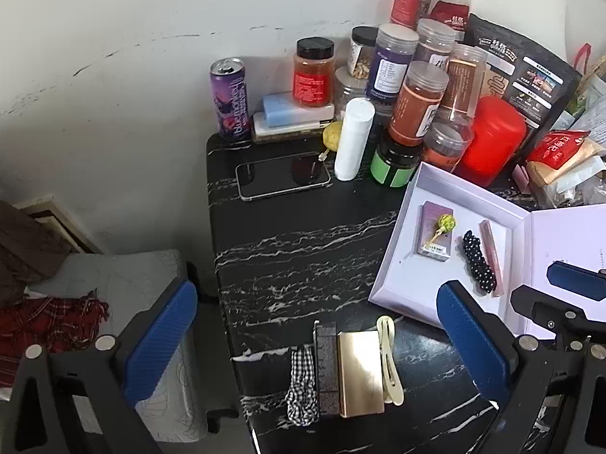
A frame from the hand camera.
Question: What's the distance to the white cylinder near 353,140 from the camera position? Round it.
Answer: 40 centimeters

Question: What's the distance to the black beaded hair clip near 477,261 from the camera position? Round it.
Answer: 38 centimeters

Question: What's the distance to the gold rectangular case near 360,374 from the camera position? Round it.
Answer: 27 centimeters

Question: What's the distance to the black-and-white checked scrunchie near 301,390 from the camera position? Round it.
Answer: 27 centimeters

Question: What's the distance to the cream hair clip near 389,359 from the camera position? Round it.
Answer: 30 centimeters

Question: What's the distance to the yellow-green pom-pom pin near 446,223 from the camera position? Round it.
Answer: 39 centimeters

